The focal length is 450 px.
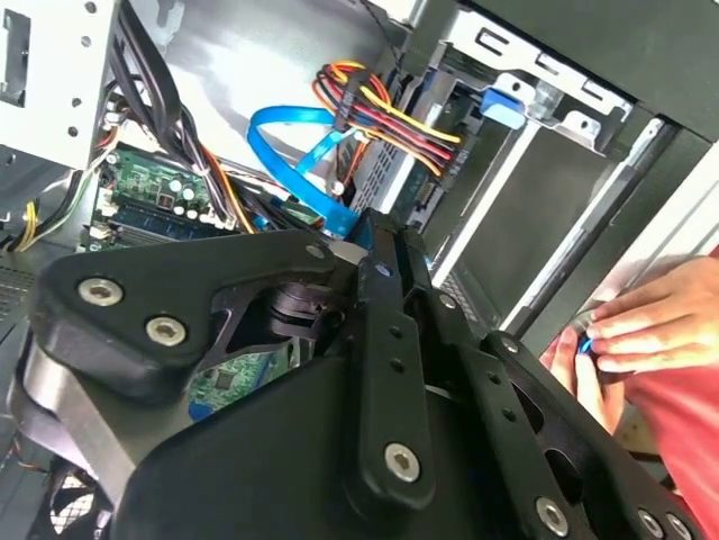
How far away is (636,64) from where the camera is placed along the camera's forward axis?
156 millimetres

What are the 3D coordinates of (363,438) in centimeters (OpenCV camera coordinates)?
(0.1, 2.4, 6.3)

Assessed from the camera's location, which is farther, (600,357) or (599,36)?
(600,357)

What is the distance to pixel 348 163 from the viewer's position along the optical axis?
0.872 feet

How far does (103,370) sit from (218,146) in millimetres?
282

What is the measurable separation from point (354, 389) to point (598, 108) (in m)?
0.153

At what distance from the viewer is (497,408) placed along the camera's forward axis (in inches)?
3.24

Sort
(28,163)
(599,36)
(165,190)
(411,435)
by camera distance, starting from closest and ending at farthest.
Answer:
(411,435), (599,36), (28,163), (165,190)

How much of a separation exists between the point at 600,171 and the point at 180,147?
215 mm

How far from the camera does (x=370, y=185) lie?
0.764ft

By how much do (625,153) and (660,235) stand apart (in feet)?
0.995

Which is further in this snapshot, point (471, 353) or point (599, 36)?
point (599, 36)

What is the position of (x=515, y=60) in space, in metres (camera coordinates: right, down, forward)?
(0.055, -0.072, 0.154)

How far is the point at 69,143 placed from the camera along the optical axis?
0.153 metres

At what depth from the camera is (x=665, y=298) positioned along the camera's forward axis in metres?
0.407

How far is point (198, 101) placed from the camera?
0.303 metres

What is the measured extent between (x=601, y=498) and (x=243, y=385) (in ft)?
1.238

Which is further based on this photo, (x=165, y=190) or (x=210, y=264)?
(x=165, y=190)

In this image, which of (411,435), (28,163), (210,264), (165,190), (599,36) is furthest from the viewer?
(165,190)

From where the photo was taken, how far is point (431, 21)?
14.4cm

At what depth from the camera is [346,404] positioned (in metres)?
0.075

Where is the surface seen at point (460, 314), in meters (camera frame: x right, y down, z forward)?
(0.029, 0.013, 0.125)

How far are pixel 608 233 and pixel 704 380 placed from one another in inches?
21.45
